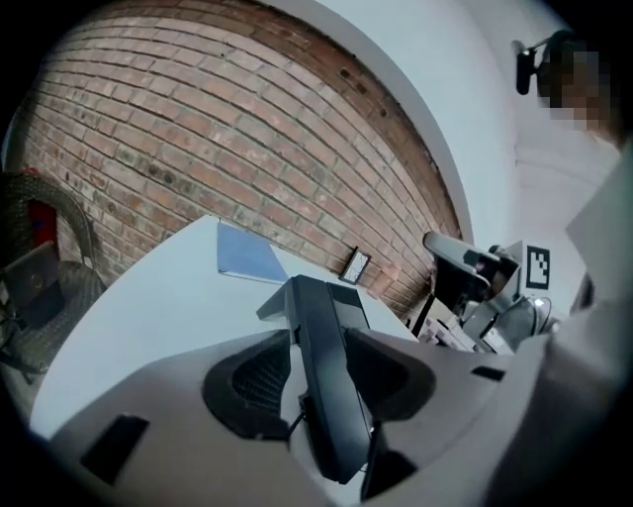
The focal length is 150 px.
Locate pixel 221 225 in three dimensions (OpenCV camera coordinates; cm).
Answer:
(-25.5, -7.5, 34.8)

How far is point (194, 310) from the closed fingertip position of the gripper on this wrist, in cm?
15.3

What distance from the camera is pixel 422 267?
2.779ft

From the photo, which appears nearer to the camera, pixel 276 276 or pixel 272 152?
pixel 276 276

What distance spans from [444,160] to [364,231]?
1.535ft

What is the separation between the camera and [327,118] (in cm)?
36.2

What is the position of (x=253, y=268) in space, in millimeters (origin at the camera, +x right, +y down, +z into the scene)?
(-125, 29, 276)

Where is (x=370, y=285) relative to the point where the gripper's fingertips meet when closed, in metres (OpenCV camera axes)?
(0.238, 0.096, 0.559)

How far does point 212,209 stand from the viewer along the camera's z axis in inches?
14.68

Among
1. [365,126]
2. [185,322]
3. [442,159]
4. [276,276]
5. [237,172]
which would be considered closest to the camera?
[185,322]

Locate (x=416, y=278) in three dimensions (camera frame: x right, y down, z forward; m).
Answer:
(0.654, 0.165, 0.875)

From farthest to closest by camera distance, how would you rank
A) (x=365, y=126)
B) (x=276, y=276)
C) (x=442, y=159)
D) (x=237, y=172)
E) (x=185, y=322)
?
(x=442, y=159)
(x=365, y=126)
(x=237, y=172)
(x=276, y=276)
(x=185, y=322)

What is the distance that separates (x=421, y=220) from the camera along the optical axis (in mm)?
663

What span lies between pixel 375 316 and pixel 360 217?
369mm

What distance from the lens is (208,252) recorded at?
23.9cm

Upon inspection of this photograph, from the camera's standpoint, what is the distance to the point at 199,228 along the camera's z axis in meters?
0.283

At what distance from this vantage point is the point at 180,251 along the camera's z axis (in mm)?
192

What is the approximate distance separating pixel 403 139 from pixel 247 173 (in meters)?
0.585

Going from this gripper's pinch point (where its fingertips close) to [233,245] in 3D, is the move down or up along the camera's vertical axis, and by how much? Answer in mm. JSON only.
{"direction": "up", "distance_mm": 73}

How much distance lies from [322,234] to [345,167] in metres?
0.240

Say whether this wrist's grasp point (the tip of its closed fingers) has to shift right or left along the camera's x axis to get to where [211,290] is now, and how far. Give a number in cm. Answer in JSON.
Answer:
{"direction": "left", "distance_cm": 15.6}

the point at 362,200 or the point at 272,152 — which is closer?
the point at 272,152

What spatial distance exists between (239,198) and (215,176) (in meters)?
0.095

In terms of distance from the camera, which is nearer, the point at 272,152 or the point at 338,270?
the point at 272,152

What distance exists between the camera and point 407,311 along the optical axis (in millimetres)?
1052

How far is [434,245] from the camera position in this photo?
0.567 feet

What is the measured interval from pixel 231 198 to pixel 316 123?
1.099ft
